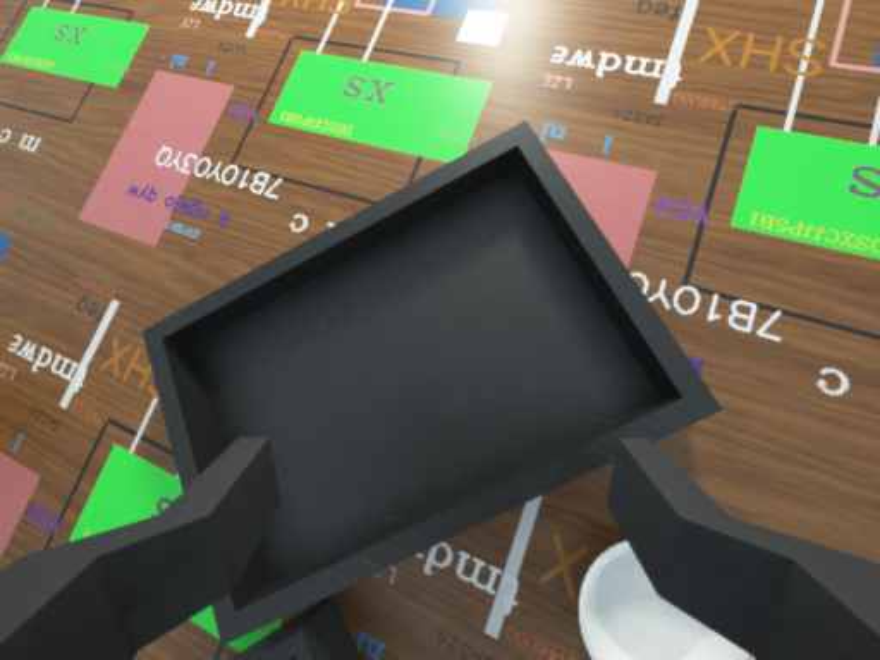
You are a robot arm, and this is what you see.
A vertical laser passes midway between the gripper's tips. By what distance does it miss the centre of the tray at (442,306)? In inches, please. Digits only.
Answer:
1.8
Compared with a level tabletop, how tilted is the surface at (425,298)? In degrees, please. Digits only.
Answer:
0
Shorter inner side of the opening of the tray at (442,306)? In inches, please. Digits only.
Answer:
4.6
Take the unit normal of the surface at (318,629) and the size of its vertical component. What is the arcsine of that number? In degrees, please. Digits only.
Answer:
0
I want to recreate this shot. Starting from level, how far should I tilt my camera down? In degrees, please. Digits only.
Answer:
75
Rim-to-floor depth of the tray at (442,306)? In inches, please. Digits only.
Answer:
0.7
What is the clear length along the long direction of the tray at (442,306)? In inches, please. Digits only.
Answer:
7.1
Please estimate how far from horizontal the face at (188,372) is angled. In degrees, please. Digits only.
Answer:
90
